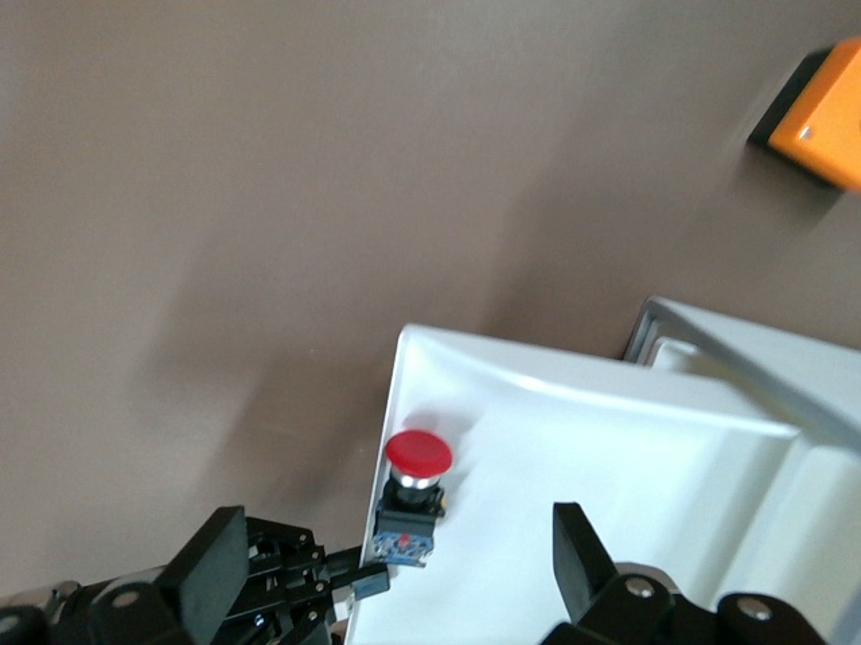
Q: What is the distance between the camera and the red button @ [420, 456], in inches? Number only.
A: 11.2
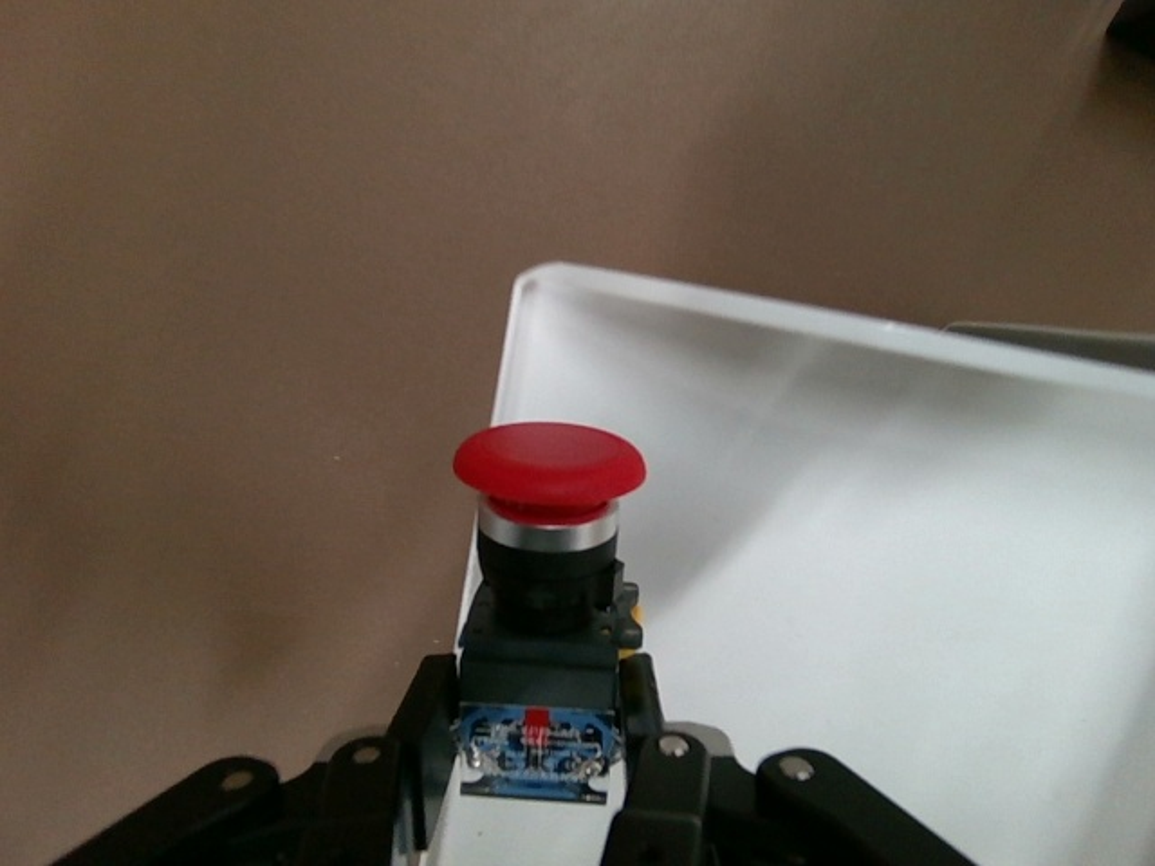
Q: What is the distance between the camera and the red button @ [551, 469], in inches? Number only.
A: 5.3
